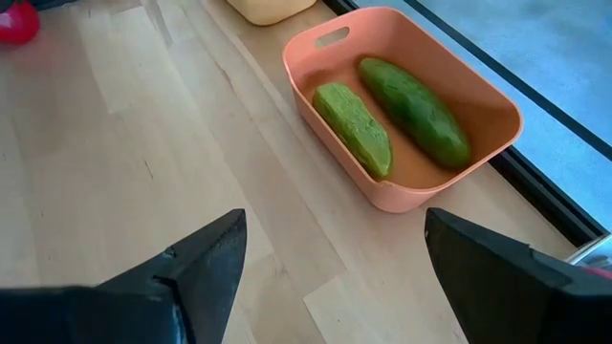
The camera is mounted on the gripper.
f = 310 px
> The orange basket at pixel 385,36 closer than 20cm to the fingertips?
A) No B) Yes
A) No
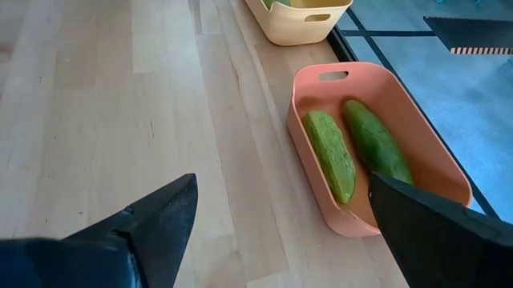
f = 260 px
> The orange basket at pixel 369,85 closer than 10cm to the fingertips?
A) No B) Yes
A) No
